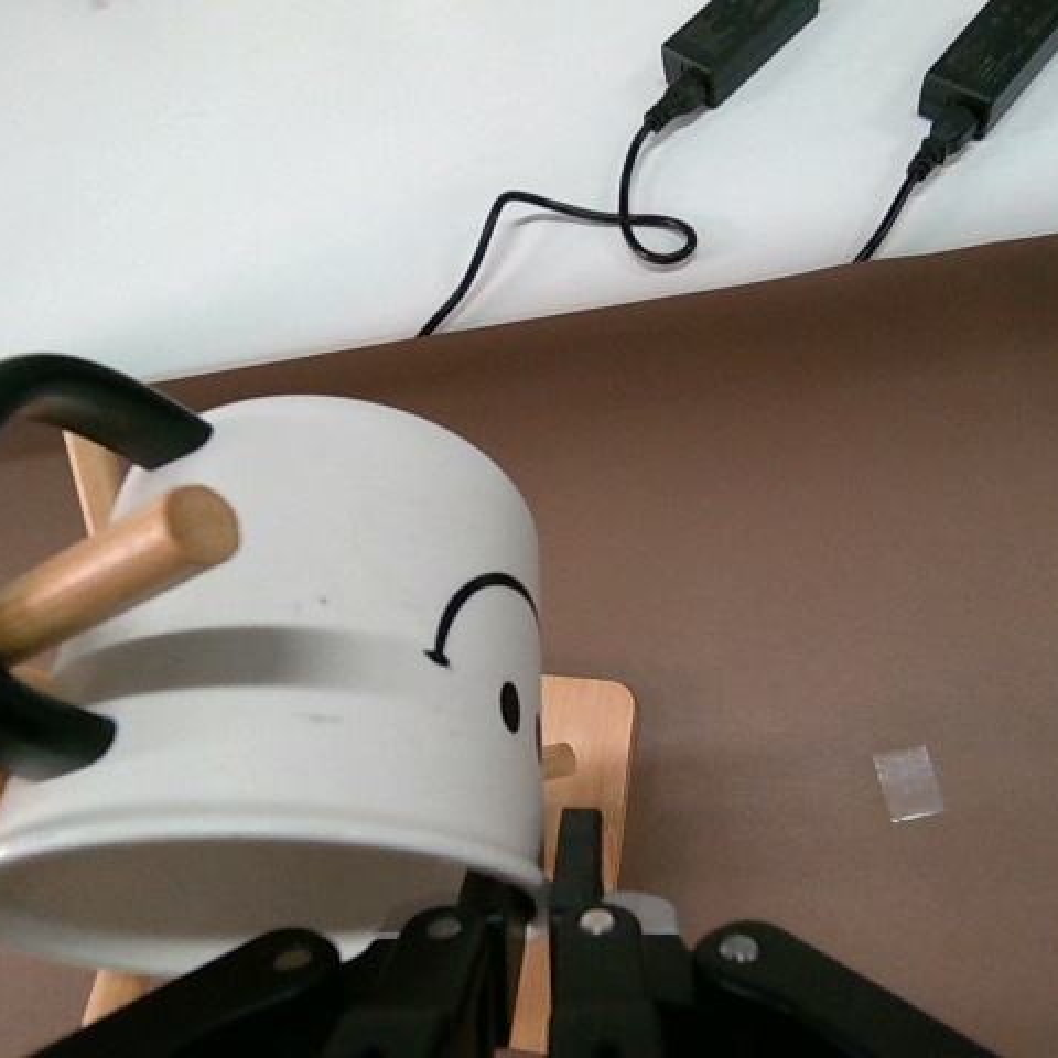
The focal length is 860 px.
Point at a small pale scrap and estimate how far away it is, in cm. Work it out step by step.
Position in the image: (907, 770)
Edges: (898, 750), (919, 817)
Span in pixels = √((919 − 898)² + (817 − 750)²) = 70 px
Actual span ≈ 3.0 cm
Depth = focal length × actual span ÷ span in pixels = 860 × 3.0 ÷ 70 = 36.9 cm
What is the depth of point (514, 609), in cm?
14.0
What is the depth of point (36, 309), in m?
0.60
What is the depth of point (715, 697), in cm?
41.0
